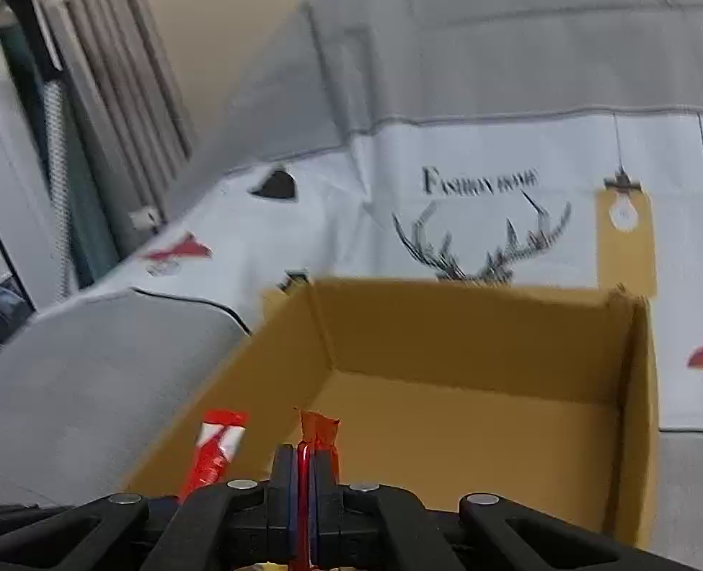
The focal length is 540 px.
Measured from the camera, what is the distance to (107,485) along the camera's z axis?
0.306 meters

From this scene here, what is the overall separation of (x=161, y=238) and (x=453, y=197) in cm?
31.0

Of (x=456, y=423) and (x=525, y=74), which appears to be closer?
(x=456, y=423)

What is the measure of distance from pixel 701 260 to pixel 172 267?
501mm

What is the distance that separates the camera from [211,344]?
16.42 inches

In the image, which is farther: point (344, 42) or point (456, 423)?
point (344, 42)

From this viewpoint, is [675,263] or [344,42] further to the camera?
[344,42]

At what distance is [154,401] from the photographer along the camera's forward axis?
1.190ft

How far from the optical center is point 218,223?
54.0 cm

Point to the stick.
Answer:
(218, 445)

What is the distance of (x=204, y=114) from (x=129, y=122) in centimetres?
17.2

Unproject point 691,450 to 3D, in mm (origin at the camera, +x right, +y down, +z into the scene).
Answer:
(280, 125, 362)

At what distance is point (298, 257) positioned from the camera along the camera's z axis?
53.6 cm

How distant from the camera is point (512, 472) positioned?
0.364 meters

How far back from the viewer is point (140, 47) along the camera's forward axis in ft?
3.062

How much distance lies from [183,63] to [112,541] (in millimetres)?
1084

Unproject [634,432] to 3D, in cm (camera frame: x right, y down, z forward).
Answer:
(17.9, 8.7, 29.6)

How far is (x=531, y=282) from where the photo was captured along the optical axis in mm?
495
